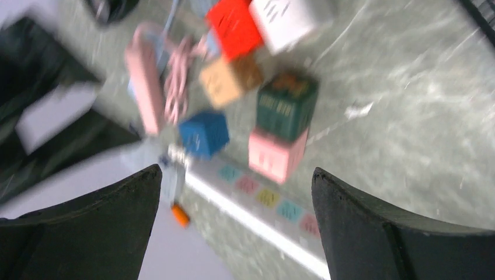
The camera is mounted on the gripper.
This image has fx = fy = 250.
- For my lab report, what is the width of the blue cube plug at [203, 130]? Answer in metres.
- About 0.080 metres.
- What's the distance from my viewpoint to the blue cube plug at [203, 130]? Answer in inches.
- About 15.7 inches.
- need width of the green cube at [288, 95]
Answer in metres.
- About 0.073 metres.
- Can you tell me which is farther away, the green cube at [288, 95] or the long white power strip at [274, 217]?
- The long white power strip.
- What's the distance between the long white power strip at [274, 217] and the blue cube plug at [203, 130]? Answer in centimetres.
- About 17.3 centimetres.
